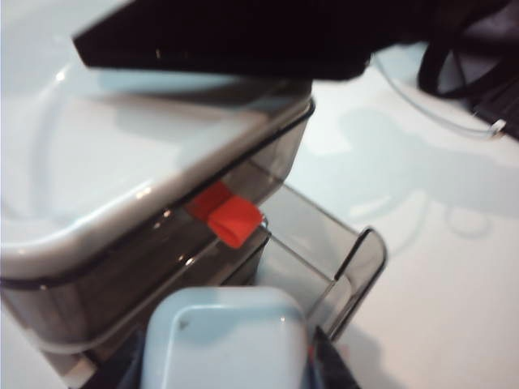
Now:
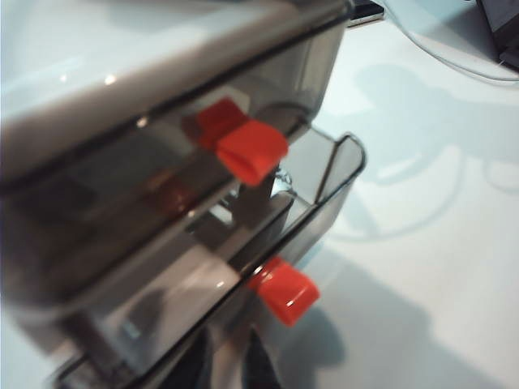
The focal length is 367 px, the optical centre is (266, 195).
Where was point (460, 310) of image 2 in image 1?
[408, 345]
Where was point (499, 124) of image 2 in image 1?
[465, 173]
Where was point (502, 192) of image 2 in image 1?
[460, 237]
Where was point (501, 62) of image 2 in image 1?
[475, 114]
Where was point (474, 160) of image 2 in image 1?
[438, 205]
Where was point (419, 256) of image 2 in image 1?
[377, 292]
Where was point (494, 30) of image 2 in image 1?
[467, 84]
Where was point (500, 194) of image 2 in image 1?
[458, 239]
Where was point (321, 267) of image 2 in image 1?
hidden
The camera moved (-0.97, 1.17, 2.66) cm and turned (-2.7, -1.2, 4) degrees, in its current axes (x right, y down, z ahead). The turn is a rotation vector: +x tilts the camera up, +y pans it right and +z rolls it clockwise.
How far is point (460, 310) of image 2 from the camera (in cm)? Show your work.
Match in image 1: (408, 345)
Lens distortion: small
With the camera's turn undone = (408, 345) rotated by (2.7, 1.2, -4) degrees = (424, 316)
Parallax in x = 424 − 460 = -36 px
Pixels from centre = 424 − 266 = 158 px
Depth = (focal length × move right − pixels from centre × move ahead) ÷ parallax = (367 × (-0.97) − 158 × 2.66) ÷ (-36) = (-355.99 − 420.28) ÷ (-36) = -776.27 ÷ (-36) = 21.6 cm
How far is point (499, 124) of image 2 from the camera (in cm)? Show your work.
Match in image 1: (465, 173)
Lens distortion: small
With the camera's turn undone = (465, 173) rotated by (2.7, 1.2, -4) degrees = (473, 141)
Parallax in x = 473 − 499 = -26 px
Pixels from centre = 473 − 266 = 207 px
Depth = (focal length × move right − pixels from centre × move ahead) ÷ parallax = (367 × (-0.97) − 207 × 2.66) ÷ (-26) = (-355.99 − 550.62) ÷ (-26) = -906.61 ÷ (-26) = 34.9 cm
